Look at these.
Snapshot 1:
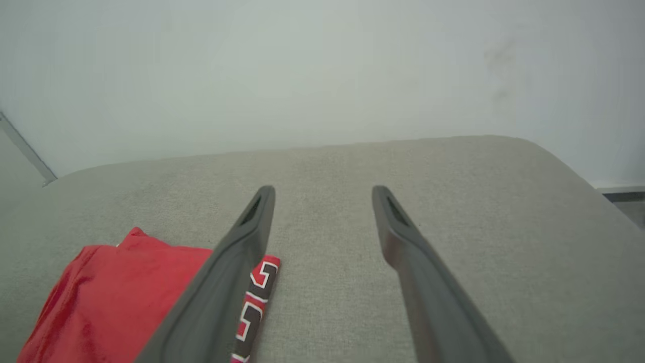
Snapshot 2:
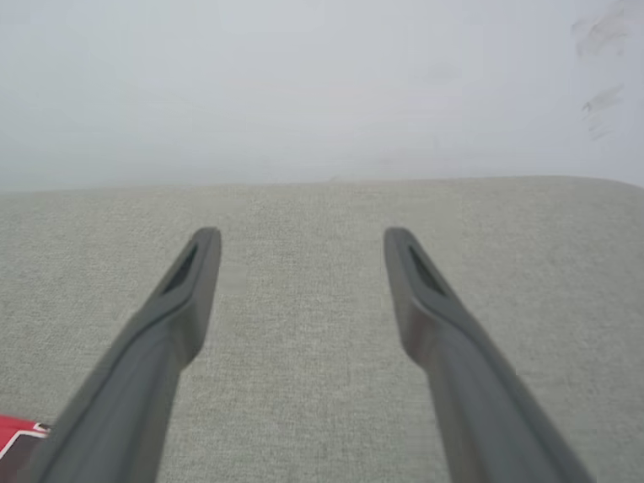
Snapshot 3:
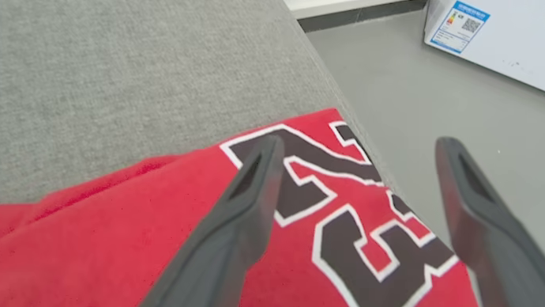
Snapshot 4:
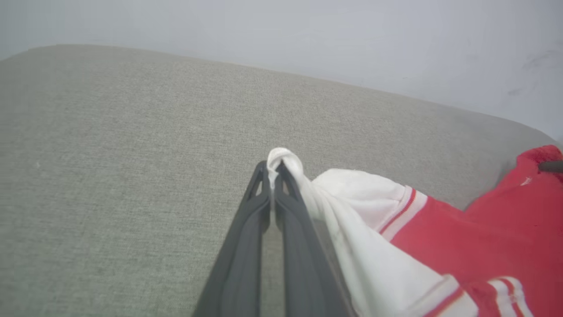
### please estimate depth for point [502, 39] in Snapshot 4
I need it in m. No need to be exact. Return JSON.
{"estimate_m": 0.50}

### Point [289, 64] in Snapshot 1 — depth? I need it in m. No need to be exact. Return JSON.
{"estimate_m": 0.57}

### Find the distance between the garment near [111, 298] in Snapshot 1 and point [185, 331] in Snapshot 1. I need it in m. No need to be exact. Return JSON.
{"estimate_m": 0.25}

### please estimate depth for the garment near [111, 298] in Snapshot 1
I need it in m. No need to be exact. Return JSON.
{"estimate_m": 0.23}

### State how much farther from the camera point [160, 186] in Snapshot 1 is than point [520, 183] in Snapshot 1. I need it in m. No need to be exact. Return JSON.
{"estimate_m": 0.11}

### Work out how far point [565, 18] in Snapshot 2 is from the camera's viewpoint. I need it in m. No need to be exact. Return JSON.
{"estimate_m": 0.47}

